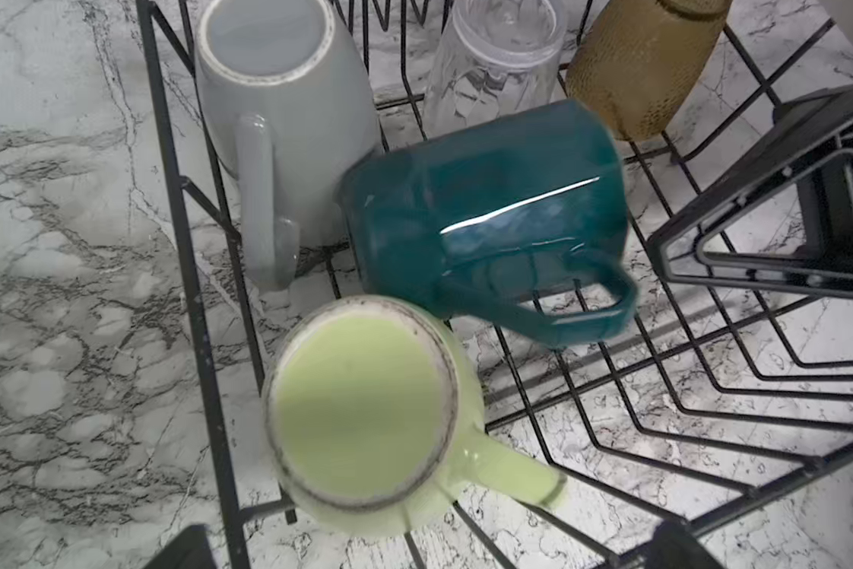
1. How far is the pale yellow-green mug at (382,446) from the end of the gripper fingers? No need to be exact. Don't use digits.
four centimetres
2. which way to nudge the arm for the rack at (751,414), left or right
right
3. End effector frame, image vertical: up or down toward the dark teal mug at (488,214)?
up
4. Horizontal alignment with the dark teal mug at (488,214) requires moving which way, left or right?
right
5. How far past the fingertips, in the pointing direction, is the dark teal mug at (488,214)? No need to be exact. Don't use digits.
eleven centimetres
6. From the fingertips, how far forward (along the gripper axis) is the rack? No need to be exact. Don't use digits.
sixteen centimetres
